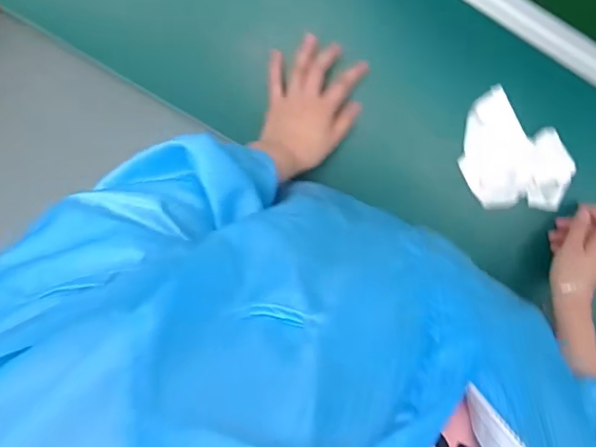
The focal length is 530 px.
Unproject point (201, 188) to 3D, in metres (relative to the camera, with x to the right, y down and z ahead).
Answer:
(-0.073, -0.030, 0.457)

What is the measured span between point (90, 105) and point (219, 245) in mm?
1371

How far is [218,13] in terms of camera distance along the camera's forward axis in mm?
766

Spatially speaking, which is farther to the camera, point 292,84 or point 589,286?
point 292,84

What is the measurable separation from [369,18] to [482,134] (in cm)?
23.9

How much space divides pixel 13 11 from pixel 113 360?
725 millimetres

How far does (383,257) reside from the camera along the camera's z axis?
0.376 m

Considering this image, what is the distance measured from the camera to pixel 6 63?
1.490 meters

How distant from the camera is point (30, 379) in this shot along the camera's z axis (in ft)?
0.666

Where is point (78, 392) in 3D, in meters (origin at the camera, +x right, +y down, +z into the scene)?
(-0.070, 0.056, 0.200)

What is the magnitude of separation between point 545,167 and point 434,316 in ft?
1.245

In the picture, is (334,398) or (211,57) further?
(211,57)

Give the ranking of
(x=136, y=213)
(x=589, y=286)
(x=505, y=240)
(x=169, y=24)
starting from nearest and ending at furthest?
1. (x=136, y=213)
2. (x=589, y=286)
3. (x=505, y=240)
4. (x=169, y=24)

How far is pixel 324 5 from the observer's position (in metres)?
0.727

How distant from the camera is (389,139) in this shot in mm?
775

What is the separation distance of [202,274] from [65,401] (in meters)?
0.102

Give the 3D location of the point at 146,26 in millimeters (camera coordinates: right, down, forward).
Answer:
(-199, -274, 780)

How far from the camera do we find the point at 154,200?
1.348ft

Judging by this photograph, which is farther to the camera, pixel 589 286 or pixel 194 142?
pixel 589 286

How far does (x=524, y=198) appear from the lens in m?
0.640

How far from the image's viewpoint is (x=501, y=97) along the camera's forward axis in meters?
0.612

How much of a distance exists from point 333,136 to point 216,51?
264 mm

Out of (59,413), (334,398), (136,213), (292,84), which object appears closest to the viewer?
(59,413)
